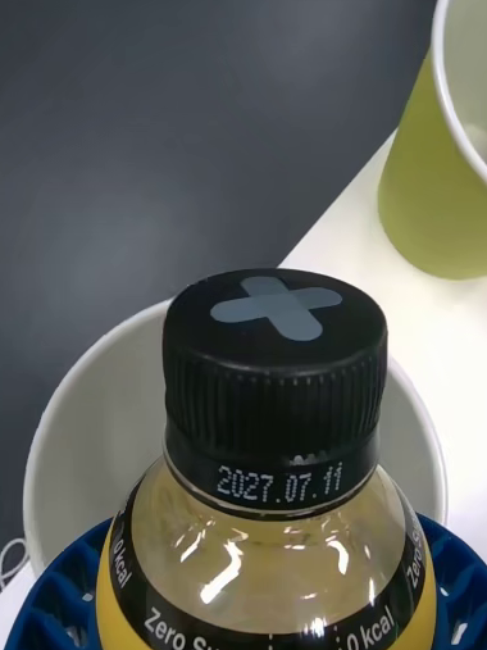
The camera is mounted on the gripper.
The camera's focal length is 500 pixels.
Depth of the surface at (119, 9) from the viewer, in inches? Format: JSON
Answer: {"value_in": 43.3}
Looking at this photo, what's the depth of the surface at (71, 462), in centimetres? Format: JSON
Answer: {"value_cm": 27.3}
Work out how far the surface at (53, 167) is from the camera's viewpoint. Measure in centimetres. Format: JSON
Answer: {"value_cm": 104.9}
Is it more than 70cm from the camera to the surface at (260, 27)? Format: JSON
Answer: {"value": true}
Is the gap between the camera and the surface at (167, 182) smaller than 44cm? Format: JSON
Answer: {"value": false}
